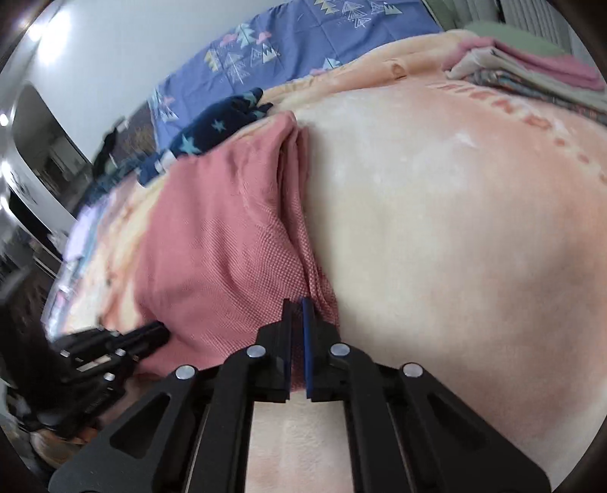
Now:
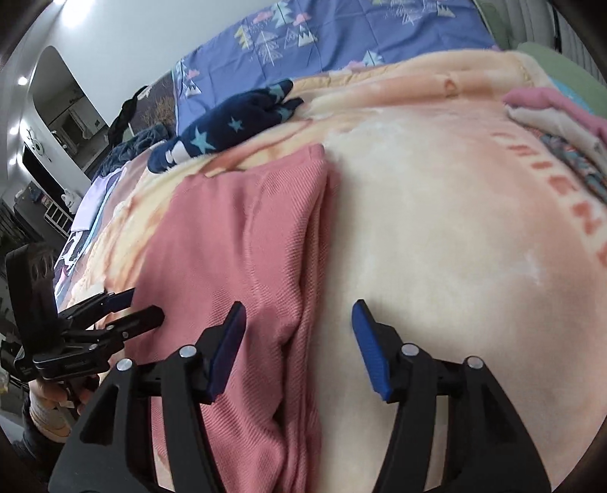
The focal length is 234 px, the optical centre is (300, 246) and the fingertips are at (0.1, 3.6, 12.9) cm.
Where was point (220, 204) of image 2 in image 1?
[215, 168]
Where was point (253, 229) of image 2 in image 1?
[244, 174]
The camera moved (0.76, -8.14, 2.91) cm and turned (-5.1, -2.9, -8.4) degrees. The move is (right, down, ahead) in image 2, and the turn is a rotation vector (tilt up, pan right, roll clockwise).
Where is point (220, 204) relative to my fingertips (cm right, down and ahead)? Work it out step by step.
Same point in image 1: (215, 168)
Lens distortion: too large to triangulate
Estimated depth ≈ 20.4 cm
Right of the camera ≈ -7.3 cm
Down from the camera ≈ -3.9 cm
Offset = (right, down, depth) - fingertips = (-7.3, -3.9, 20.4) - (0.1, 3.6, 12.9) = (-7.4, -7.5, 7.5) cm
Would the fingertips close on that exact spot? no
